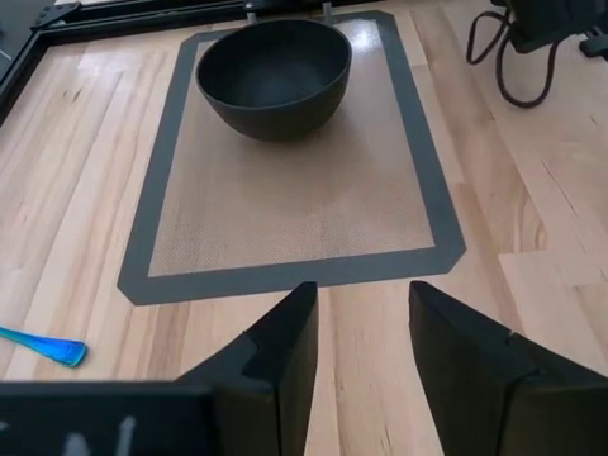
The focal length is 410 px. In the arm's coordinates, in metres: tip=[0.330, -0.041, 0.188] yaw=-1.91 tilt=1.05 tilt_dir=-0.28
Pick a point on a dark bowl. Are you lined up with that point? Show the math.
Dark bowl: pixel (272, 70)
Going straight down, the gripper lands: below the picture
Offset right in the picture ~ -0.087 m
Offset up in the picture ~ 0.371 m
Picture right, in the arm's axes = (cos(yaw), sin(yaw)) = (cos(-1.91), sin(-1.91)) = (-0.333, -0.943)
Picture up, in the arm's axes = (-sin(yaw), cos(yaw)) = (0.943, -0.333)
Move = offset right * picture right + offset up * picture up = -0.087 * (-0.333, -0.943) + 0.371 * (0.943, -0.333) = (0.379, -0.042) m
New position = tip + move = (0.330, -0.041) + (0.379, -0.042) = (0.709, -0.083) m
Length of the move = sqrt(0.379**2 + (-0.042)**2) = 0.381 m
Lined up (within 0.02 m)? 0.381 >= 0.02, so no
